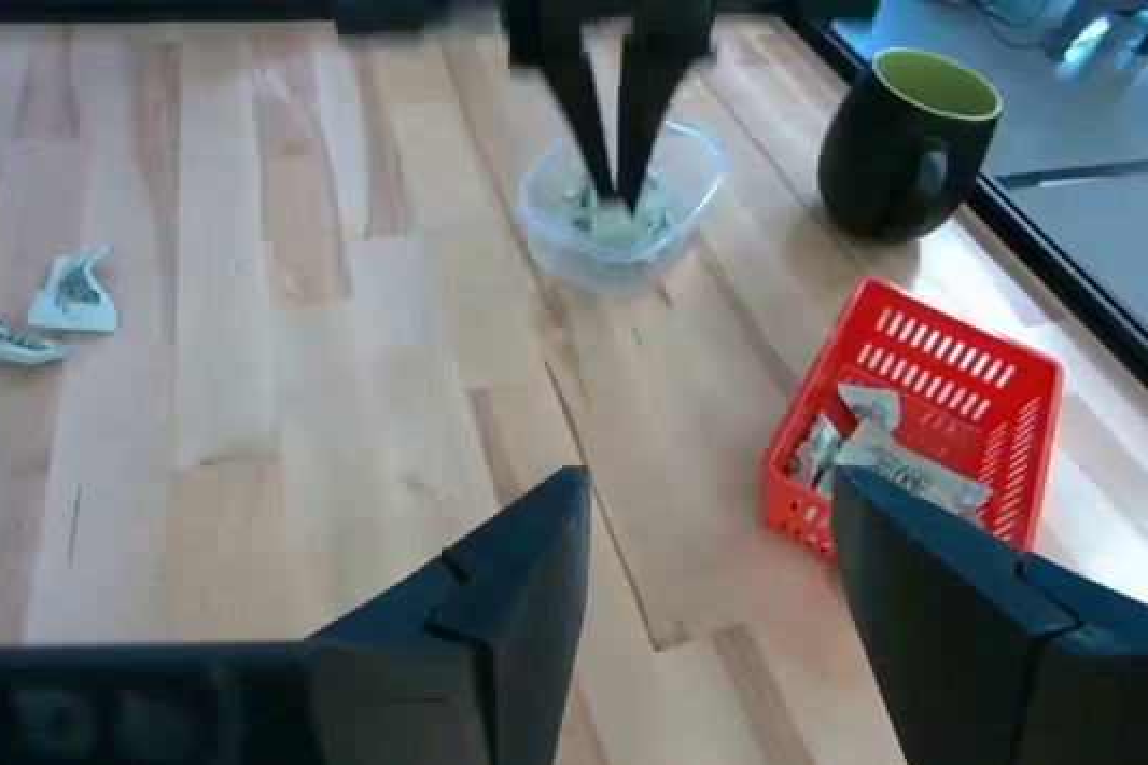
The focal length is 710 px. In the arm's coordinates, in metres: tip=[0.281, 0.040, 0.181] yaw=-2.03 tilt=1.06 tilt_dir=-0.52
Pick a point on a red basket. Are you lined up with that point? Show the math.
Red basket: pixel (978, 386)
Spot straight below the gripper: below the picture
Error right in the picture ≈ 0.181 m
Error up in the picture ≈ 0.189 m
Picture right, in the arm's axes = (cos(yaw), sin(yaw)) = (cos(-2.03), sin(-2.03)) = (-0.443, -0.896)
Picture up, in the arm's axes = (-sin(yaw), cos(yaw)) = (0.896, -0.443)
Move = error right × picture right + error up × picture up = 0.181 × (-0.443, -0.896) + 0.189 × (0.896, -0.443) = (0.089, -0.246) m
New position = tip + move = (0.281, 0.040) + (0.089, -0.246) = (0.370, -0.206) m
Distance to move = √(0.089² + (-0.246)²) = 0.262 m
Lined up (within 0.02 m)? 0.262 ≥ 0.02, so no
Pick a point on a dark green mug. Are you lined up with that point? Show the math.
Dark green mug: pixel (907, 141)
Spot straight below the gripper: below the picture
Error right in the picture ≈ 0.151 m
Error up in the picture ≈ 0.327 m
Picture right, in the arm's axes = (cos(yaw), sin(yaw)) = (cos(-2.03), sin(-2.03)) = (-0.443, -0.896)
Picture up, in the arm's axes = (-sin(yaw), cos(yaw)) = (0.896, -0.443)
Move = error right × picture right + error up × picture up = 0.151 × (-0.443, -0.896) + 0.327 × (0.896, -0.443) = (0.226, -0.280) m
New position = tip + move = (0.281, 0.040) + (0.226, -0.280) = (0.507, -0.240) m
Distance to move = √(0.226² + (-0.280)²) = 0.360 m
Lined up (within 0.02 m)? 0.360 ≥ 0.02, so no
